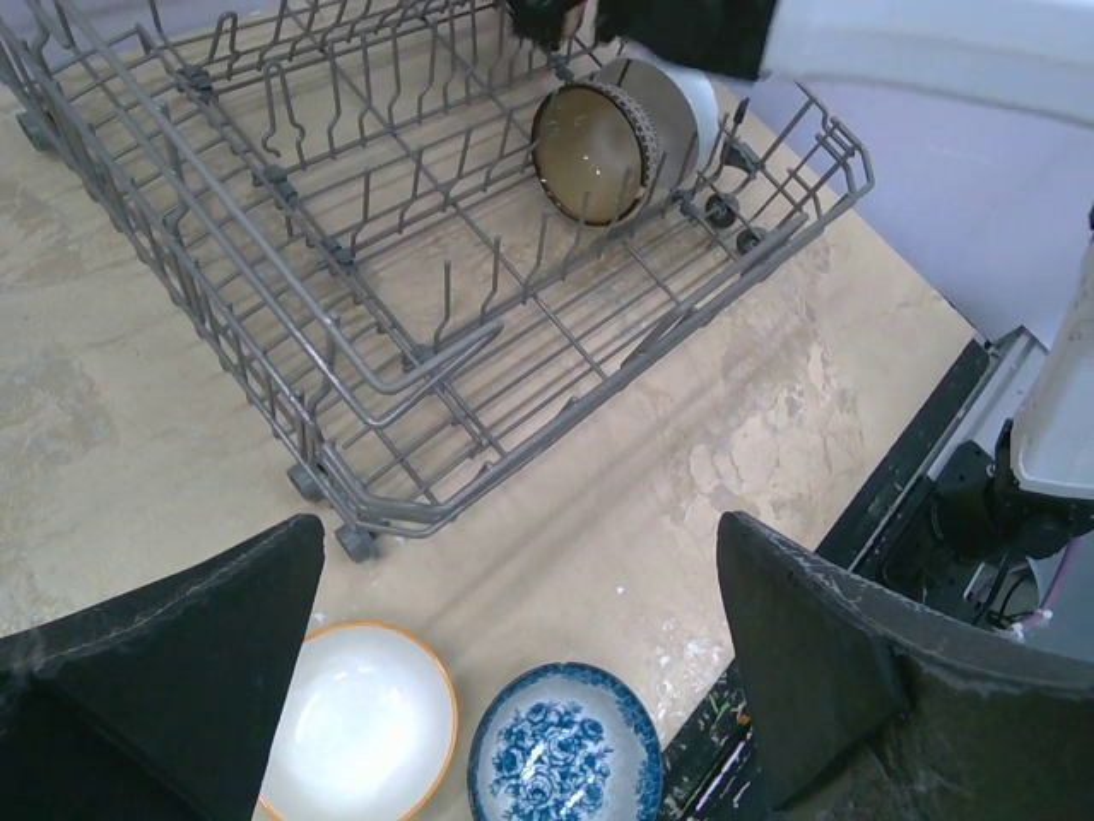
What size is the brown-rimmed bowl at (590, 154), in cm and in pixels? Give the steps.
Physical size ≈ 11.3 cm
Opposite edges: (597, 81), (597, 226)
Size in pixels = 226 − 81 = 145 px
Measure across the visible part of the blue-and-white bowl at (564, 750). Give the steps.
Physical size ≈ 11.4 cm
Opposite edges: (472, 741), (658, 741)
Size in pixels = 658 − 472 = 186 px
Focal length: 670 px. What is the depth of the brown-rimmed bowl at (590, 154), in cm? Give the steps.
Distance = focal length × physical size / size in pixels = 670 × 11.3 / 145 = 52.2 cm
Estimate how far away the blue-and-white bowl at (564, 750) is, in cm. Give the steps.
Distance = focal length × physical size / size in pixels = 670 × 11.4 / 186 = 41.1 cm
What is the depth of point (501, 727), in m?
0.413
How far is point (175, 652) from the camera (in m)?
0.089
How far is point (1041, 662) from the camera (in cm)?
6.6
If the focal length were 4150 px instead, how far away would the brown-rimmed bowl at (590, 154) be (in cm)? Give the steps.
Distance = focal length × physical size / size in pixels = 4150 × 11.3 / 145 = 323.4 cm
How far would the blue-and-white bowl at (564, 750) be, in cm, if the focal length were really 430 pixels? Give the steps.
Distance = focal length × physical size / size in pixels = 430 × 11.4 / 186 = 26.4 cm
